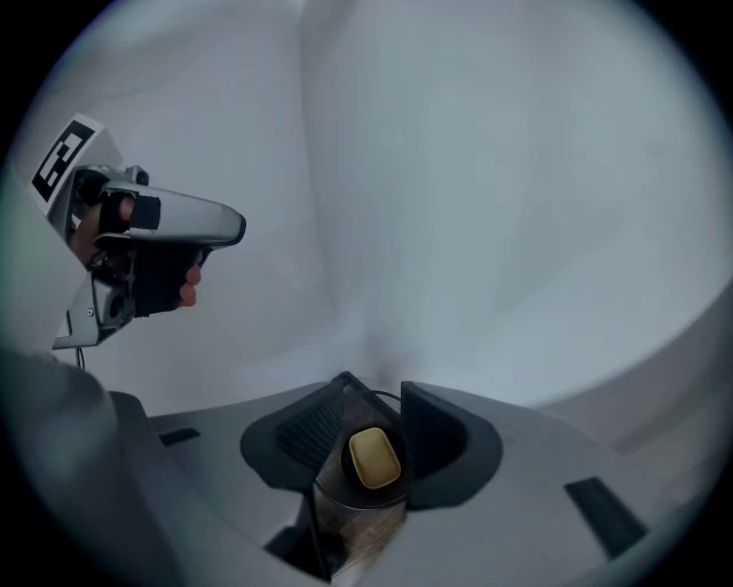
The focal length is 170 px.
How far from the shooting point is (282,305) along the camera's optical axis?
335 millimetres

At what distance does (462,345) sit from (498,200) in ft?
0.525

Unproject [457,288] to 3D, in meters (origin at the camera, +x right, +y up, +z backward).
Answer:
(0.092, 0.005, -0.167)

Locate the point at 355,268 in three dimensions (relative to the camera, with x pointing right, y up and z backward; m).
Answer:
(-0.021, 0.040, -0.279)

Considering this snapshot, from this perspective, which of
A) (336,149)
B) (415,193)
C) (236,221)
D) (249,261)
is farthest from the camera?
(249,261)

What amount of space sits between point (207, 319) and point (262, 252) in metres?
0.167

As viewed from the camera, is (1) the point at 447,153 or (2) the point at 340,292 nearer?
(1) the point at 447,153

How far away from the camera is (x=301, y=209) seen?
0.285 meters

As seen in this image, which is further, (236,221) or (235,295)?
(235,295)

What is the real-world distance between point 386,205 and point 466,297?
5.25 inches

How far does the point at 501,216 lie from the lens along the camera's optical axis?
111 millimetres

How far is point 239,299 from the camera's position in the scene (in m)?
0.281

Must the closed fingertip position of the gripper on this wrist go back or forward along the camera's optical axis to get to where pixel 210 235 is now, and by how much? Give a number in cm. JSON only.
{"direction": "back", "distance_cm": 1.9}

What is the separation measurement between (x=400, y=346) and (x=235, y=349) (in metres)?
0.334

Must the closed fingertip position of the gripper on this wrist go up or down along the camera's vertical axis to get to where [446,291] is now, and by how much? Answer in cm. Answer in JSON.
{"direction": "up", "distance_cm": 5.5}

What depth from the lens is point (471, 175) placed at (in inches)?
4.42

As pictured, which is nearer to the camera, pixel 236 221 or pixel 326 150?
pixel 236 221

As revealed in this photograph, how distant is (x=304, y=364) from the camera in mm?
426

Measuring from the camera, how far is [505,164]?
9.0 centimetres

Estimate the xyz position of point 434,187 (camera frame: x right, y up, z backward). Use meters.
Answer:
(0.061, 0.097, -0.139)

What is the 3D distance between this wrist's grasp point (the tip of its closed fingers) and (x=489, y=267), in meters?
0.141

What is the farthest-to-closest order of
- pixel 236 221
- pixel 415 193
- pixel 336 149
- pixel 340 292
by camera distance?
pixel 340 292 > pixel 336 149 > pixel 415 193 > pixel 236 221

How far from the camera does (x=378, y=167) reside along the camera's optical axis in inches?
6.62

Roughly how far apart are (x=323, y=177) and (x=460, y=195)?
0.212 meters

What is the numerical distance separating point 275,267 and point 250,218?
0.098 m

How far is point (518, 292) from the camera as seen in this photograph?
12.3cm

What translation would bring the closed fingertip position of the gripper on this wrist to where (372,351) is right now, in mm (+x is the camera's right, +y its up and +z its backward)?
(17, -72, -255)
